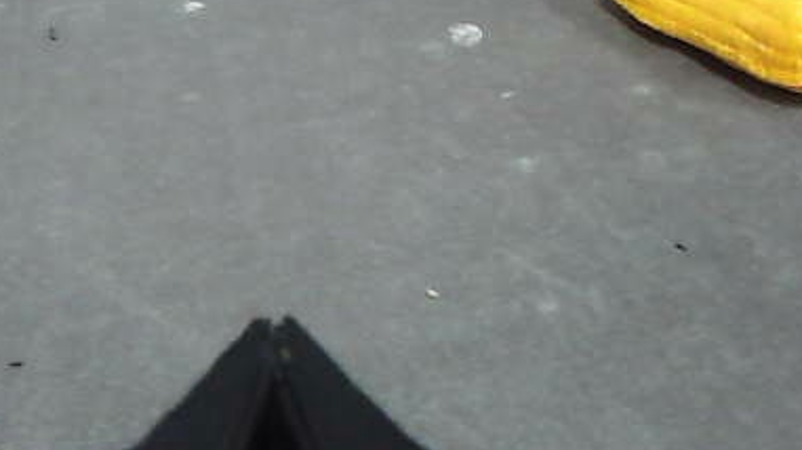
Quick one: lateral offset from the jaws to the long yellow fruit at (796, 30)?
8 in right
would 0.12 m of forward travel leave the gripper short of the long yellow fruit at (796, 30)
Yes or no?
yes
